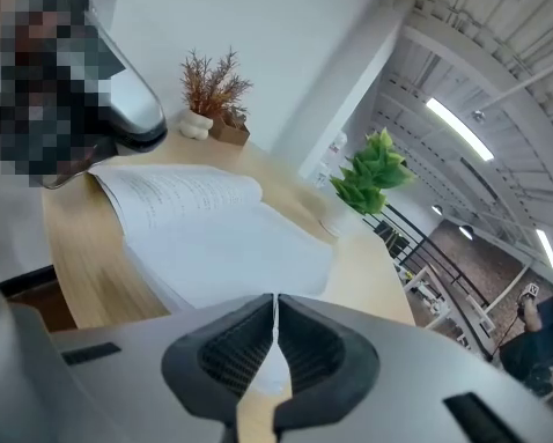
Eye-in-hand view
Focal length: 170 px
(1) Estimate the distance between the camera and the green plant. Round it.
Solution: 0.39m
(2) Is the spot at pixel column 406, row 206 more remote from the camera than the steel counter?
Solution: steel counter not visible
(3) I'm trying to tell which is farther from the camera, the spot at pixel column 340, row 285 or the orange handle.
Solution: not visible
